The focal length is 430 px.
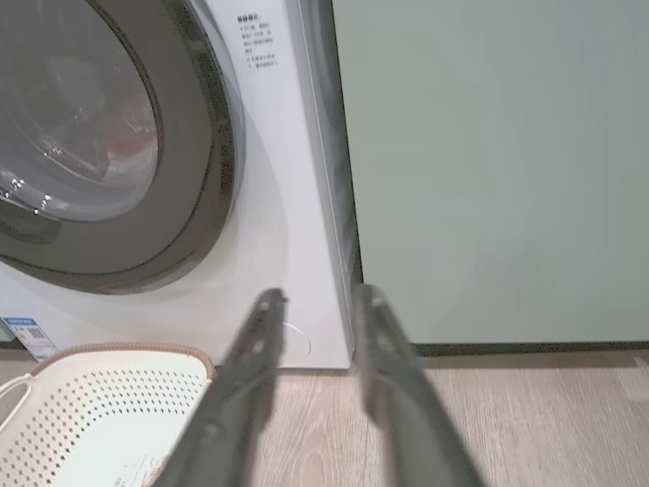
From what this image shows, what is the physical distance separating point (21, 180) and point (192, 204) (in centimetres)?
27.7

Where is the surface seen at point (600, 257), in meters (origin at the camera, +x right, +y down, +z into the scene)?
(0.326, 0.017, 0.508)

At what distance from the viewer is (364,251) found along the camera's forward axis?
0.54 metres

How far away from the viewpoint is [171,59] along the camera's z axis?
39.6 cm

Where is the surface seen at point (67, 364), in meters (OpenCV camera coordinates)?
(-0.382, 0.181, 0.628)

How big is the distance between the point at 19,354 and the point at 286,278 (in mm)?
687

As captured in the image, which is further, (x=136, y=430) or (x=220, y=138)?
(x=136, y=430)

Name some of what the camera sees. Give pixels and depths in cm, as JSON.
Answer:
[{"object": "cabinets", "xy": [545, 132], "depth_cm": 42.6}]

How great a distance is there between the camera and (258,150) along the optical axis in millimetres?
463

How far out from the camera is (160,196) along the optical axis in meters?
0.49

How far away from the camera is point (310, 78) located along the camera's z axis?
0.42 meters

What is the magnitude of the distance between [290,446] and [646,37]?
0.62 m

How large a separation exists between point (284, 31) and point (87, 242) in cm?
37.4

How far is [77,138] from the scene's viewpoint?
20.10 inches

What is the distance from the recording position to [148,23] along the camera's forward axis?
1.244ft

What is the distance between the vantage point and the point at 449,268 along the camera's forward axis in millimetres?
541

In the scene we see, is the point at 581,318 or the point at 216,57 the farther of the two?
the point at 581,318

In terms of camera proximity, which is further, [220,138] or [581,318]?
[581,318]
